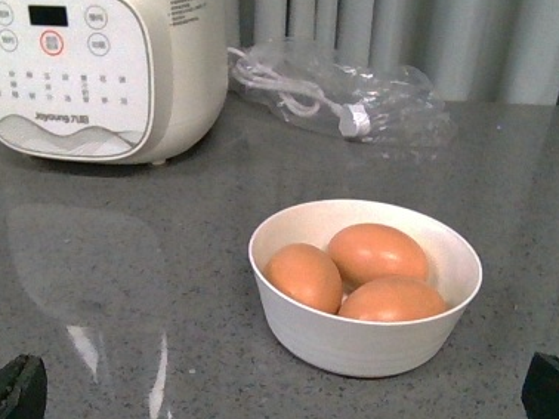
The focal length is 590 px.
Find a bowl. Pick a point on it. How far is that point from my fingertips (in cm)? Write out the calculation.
Where the fingertips would meet: at (272, 372), depth ≈ 10.0 cm
Bowl: at (348, 347), depth ≈ 27.2 cm
Forward = object depth − fingertip depth = 27.2 − 10.0 = 17.2 cm
Right of the fingertips ≈ 4.9 cm
Down from the fingertips ≈ 2.7 cm
Distance = √(forward² + right² + down²) = √(17.2² + 4.9² + 2.7²) = 18.1 cm
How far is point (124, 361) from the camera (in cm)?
30.2
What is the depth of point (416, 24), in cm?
67.1
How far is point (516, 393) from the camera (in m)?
0.28
